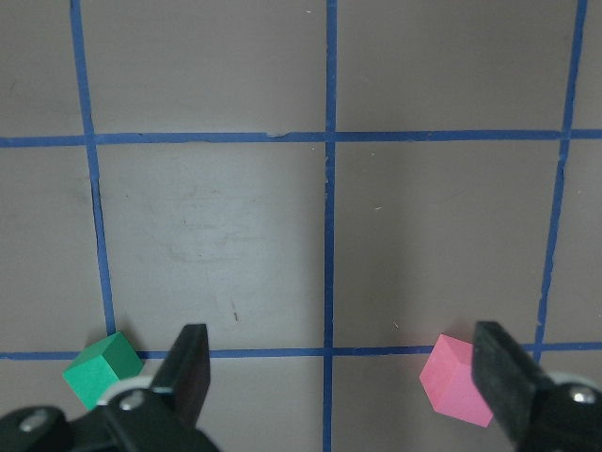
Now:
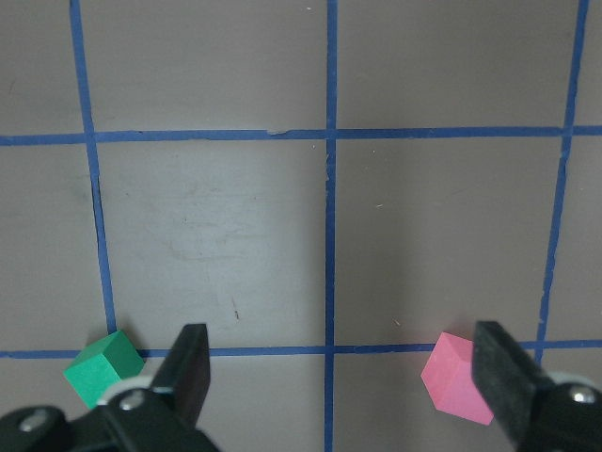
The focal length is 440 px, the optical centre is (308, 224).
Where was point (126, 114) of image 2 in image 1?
[126, 116]
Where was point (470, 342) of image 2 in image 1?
[469, 344]
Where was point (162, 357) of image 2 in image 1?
[161, 358]
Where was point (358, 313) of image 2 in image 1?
[357, 315]
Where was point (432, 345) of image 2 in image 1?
[430, 347]
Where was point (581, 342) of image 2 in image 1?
[579, 344]
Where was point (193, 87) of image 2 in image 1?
[193, 89]
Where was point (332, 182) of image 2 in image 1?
[331, 184]
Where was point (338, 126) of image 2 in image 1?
[337, 129]
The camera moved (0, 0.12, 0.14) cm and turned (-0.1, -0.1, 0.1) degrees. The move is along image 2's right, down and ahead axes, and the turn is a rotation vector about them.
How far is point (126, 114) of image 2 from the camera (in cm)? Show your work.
In image 1: (126, 116)
Lens distortion: small
With the camera's turn undone = (126, 116) rotated by (0.1, 0.1, -0.1) degrees = (127, 116)
Shift in y = 116 - 114 = 2 px, too small to triangulate
Depth ≈ 42.9 cm
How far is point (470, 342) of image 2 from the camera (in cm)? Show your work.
In image 1: (469, 344)
Lens distortion: small
With the camera's turn undone = (469, 344) rotated by (0.1, 0.1, -0.1) degrees = (470, 343)
Shift in y = 343 - 342 = 1 px, too small to triangulate
Depth ≈ 48.0 cm
